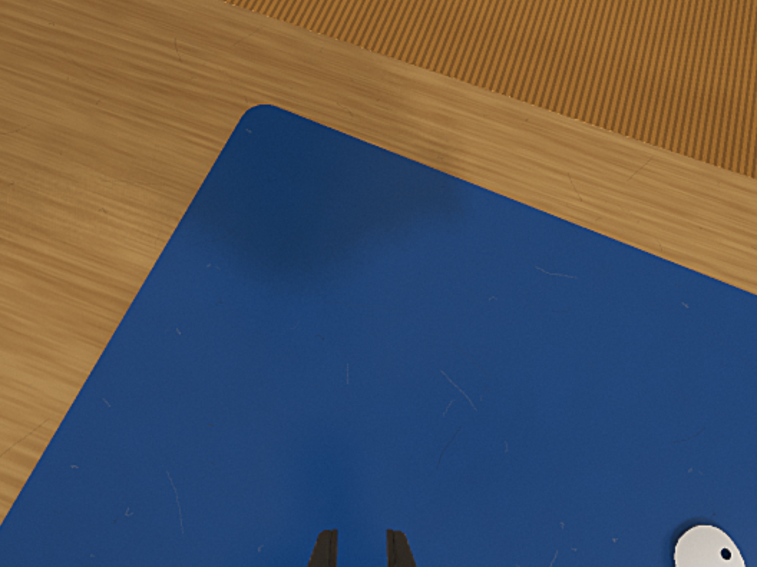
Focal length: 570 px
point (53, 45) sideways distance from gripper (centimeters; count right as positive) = -15.1
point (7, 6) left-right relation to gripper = left
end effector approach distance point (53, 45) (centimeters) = 19.4
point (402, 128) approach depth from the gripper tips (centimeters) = 17.9
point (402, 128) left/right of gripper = right
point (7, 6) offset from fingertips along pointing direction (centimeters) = 20.5
